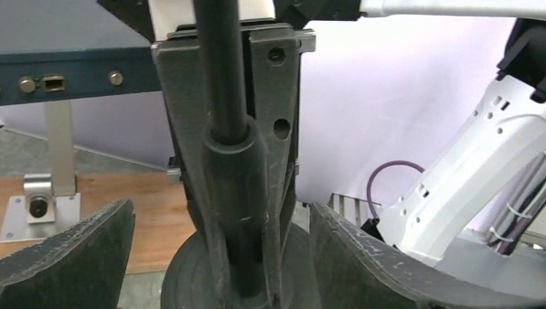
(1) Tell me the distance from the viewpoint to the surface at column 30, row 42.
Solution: About 0.290 m.
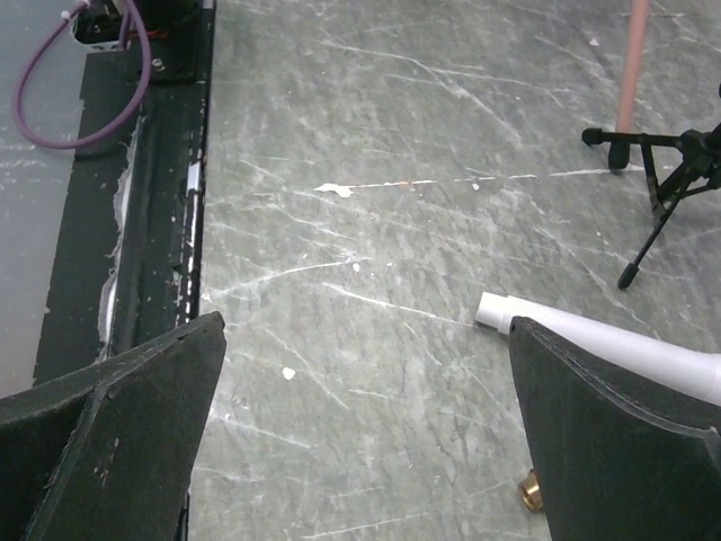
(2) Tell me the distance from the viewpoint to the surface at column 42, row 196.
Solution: About 0.454 m.
